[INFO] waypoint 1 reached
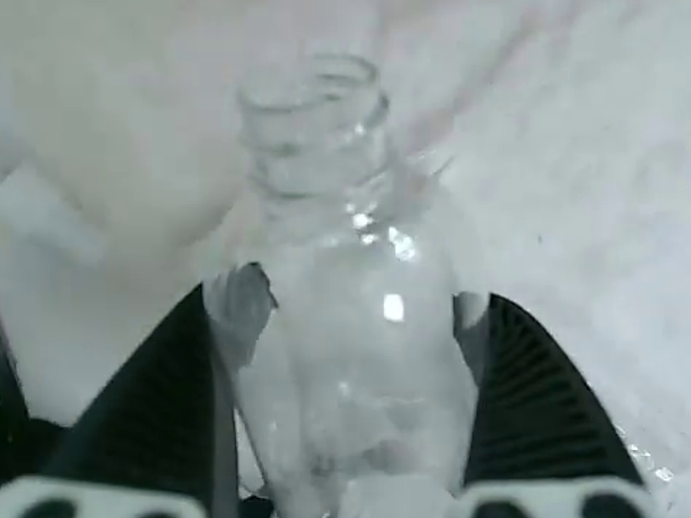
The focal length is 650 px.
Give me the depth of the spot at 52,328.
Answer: 25.3 centimetres
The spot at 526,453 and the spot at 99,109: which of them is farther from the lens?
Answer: The spot at 99,109
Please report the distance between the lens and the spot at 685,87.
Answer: 20.0 centimetres
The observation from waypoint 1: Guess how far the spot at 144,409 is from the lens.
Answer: 9.8 centimetres
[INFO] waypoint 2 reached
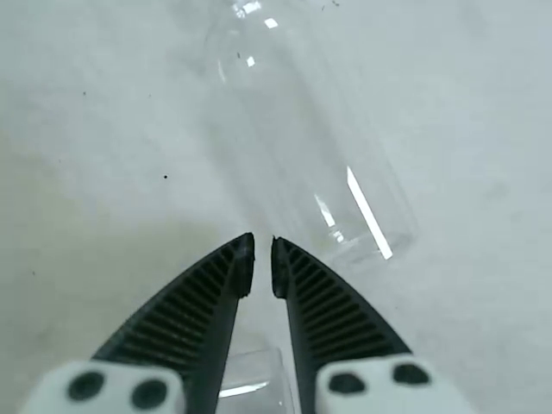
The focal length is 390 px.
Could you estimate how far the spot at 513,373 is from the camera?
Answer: 16.8 centimetres
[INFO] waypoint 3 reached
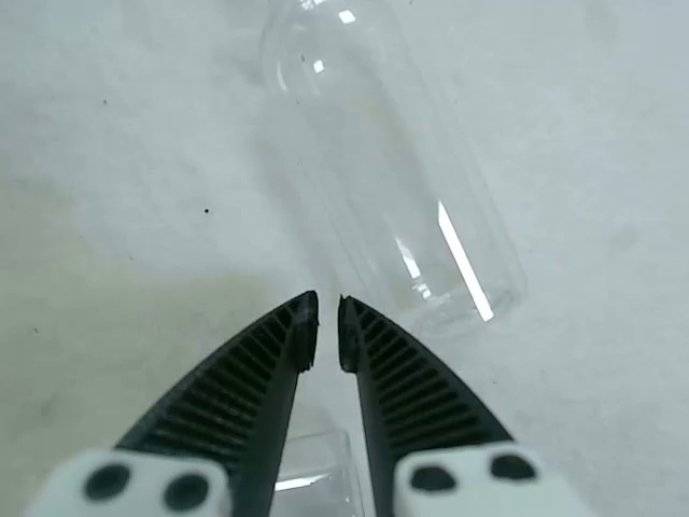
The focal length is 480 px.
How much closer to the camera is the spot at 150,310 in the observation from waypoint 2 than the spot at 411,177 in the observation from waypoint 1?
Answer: 12.7 centimetres
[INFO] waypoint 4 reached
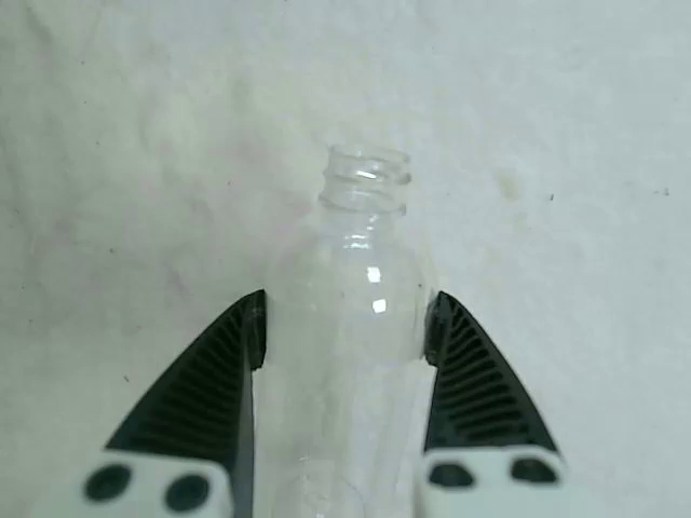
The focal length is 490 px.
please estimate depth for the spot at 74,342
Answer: 15.8 centimetres
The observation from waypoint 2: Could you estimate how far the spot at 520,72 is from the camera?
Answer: 16.3 centimetres
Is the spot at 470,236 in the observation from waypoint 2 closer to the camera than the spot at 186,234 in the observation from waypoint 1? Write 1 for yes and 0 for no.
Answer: 1
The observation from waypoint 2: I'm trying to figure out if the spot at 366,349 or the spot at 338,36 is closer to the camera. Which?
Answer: The spot at 366,349
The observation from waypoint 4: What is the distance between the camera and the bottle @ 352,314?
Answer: 15.6 centimetres
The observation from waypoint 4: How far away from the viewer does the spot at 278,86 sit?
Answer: 16.4 centimetres
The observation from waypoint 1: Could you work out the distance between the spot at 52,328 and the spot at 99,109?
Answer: 8.8 centimetres
